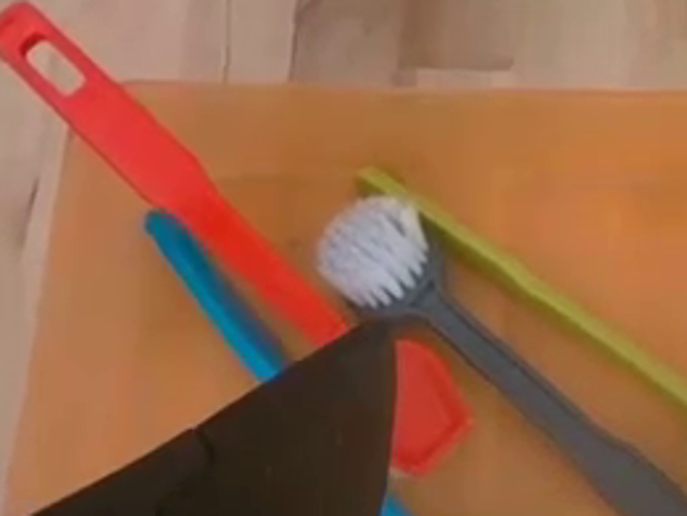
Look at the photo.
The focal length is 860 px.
What's the range from the camera to the surface at (x=490, y=438)? Tell me briefly.
Approximately 31.0 cm.
Depth to the surface at (x=35, y=46), please. Answer in a sentence.
Its depth is about 30.4 cm.
Tell me how far into the scene the surface at (x=182, y=414) sits, measured from the camera. Tell me briefly.
33.3 cm from the camera.
